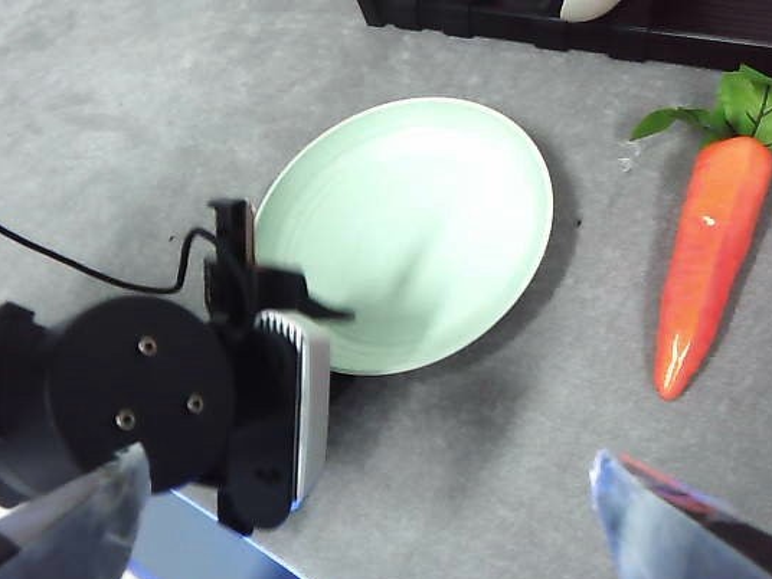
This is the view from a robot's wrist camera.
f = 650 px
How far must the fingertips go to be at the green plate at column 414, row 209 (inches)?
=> Roughly 12.6 in.
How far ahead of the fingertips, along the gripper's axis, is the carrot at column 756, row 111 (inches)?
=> Roughly 9.9 in.
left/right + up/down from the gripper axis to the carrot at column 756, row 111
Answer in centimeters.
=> 20.3 cm right and 6.2 cm up.
